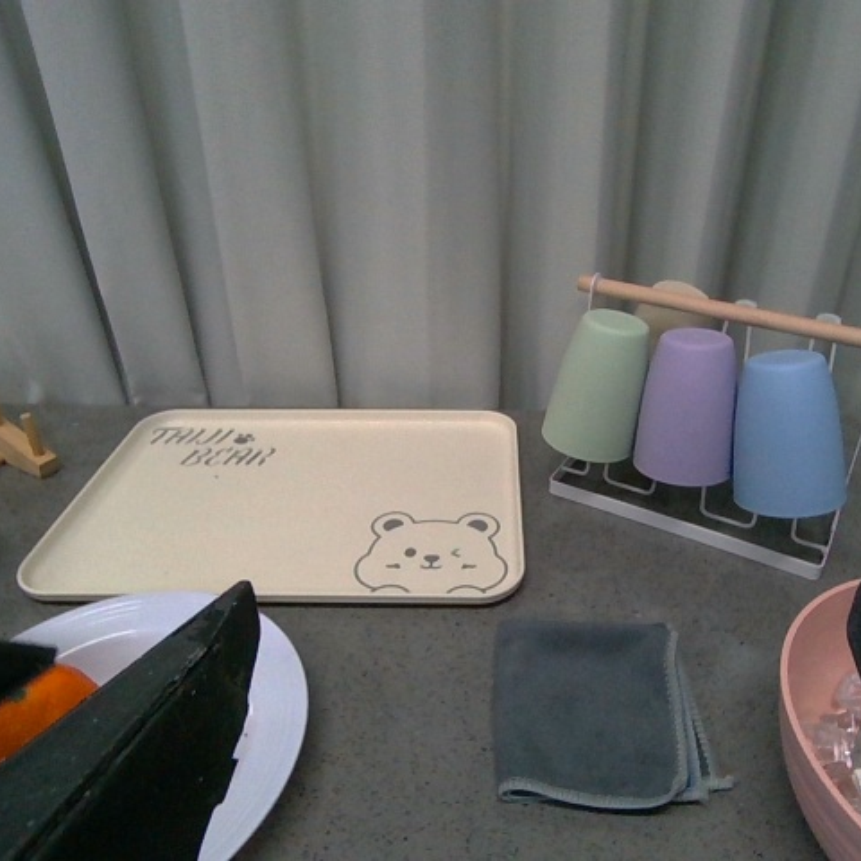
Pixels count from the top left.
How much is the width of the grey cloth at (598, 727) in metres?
approx. 0.123m

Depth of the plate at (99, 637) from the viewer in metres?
approx. 0.452m

